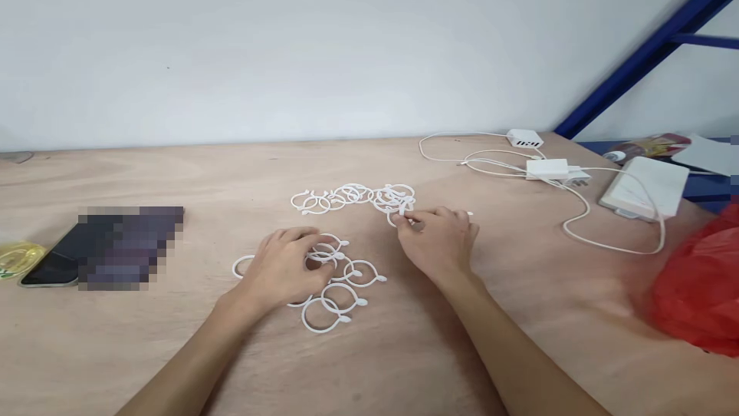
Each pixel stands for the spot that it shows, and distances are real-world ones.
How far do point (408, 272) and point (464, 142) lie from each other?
0.466m

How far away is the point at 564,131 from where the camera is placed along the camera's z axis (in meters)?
0.732

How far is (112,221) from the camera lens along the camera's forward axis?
295 millimetres

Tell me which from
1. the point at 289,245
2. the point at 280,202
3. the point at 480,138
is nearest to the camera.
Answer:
the point at 289,245

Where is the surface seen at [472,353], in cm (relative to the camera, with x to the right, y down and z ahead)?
(9.7, 19.4, 28.9)

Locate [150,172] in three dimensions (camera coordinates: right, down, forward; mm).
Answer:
(-445, -95, 390)

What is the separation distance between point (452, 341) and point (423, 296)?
0.057 meters

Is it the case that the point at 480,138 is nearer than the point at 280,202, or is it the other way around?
the point at 280,202

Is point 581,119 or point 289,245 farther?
point 581,119

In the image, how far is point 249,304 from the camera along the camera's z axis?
0.208 m

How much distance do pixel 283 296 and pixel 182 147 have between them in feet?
1.729

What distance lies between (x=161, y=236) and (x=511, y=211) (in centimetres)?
58.3

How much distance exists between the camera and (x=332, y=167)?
0.494m

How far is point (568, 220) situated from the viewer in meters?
0.469

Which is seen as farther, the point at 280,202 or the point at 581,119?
the point at 581,119

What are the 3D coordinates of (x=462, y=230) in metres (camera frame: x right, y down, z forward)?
(0.101, 0.033, 0.313)

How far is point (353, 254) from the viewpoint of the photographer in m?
0.347

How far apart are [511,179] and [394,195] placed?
0.823 ft

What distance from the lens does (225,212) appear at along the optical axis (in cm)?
35.9

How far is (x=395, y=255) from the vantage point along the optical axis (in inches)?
14.29

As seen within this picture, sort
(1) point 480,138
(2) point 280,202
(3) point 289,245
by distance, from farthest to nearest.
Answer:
(1) point 480,138
(2) point 280,202
(3) point 289,245

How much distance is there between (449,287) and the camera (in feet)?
0.927

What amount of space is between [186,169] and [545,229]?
2.152 feet
